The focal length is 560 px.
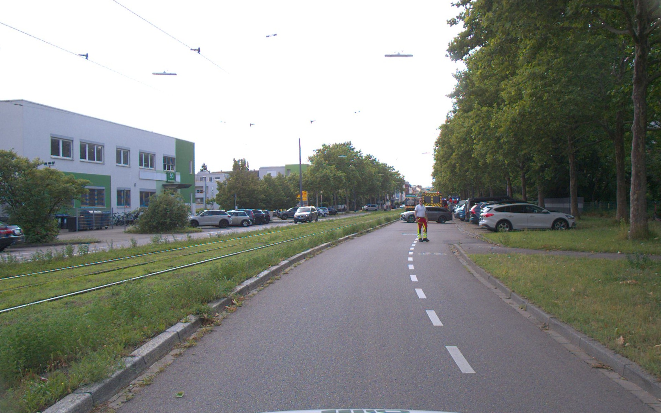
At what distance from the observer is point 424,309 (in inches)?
314

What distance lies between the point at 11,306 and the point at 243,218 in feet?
141

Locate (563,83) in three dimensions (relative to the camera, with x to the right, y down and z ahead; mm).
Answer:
(10536, -5293, 25718)

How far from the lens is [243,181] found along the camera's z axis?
75.5 m

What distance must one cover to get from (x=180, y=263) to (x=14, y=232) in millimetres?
11808

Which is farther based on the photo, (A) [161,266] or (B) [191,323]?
(A) [161,266]

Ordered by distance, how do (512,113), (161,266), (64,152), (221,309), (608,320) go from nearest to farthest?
(608,320) < (221,309) < (161,266) < (512,113) < (64,152)

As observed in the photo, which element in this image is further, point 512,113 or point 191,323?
point 512,113

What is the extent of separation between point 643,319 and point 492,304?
2.21 metres

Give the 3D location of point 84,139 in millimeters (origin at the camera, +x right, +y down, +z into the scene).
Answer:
(-21710, -5252, 48014)

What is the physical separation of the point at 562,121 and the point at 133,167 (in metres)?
42.2

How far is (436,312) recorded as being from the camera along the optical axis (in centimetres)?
781

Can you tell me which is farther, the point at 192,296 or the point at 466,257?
the point at 466,257

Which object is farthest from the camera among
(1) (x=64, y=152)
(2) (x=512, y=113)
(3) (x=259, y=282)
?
(1) (x=64, y=152)

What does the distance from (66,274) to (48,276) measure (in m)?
0.55

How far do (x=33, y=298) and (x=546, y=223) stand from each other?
23.7 metres

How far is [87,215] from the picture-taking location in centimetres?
4124

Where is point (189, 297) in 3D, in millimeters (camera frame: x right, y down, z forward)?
(-2158, 1329, 8170)

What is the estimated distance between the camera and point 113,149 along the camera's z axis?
172ft

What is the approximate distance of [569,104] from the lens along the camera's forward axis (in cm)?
2461

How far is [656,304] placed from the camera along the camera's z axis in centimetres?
736

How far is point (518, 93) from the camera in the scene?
29.7 meters

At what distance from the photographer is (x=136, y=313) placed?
7247 mm
